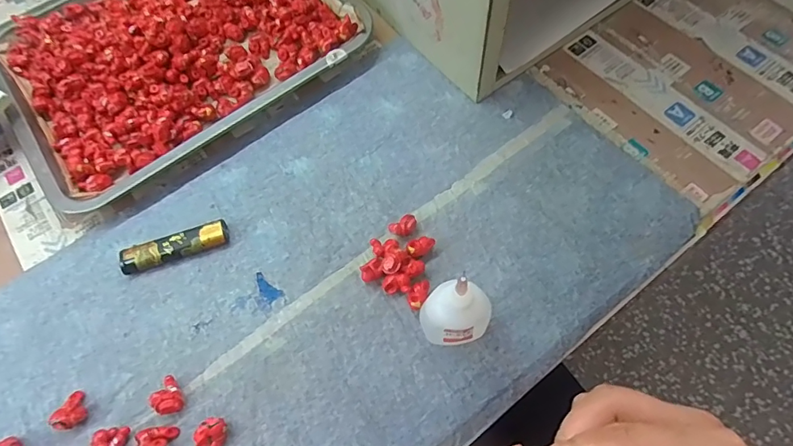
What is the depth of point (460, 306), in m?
0.268
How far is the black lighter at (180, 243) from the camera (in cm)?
35.0
